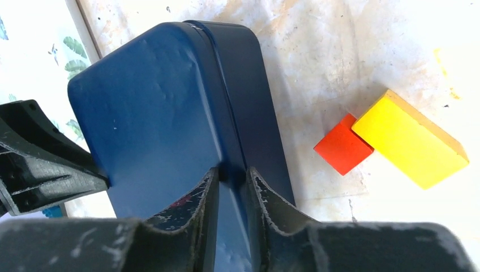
If the picture were mirrored horizontally, on which side of the red block located at 342,147 would the yellow block located at 419,147 show up, left or right?
Answer: Left.
If I drag the red block located at 342,147 straight toward the yellow block located at 419,147, which way does it move in the image, left or right?
Answer: Right.
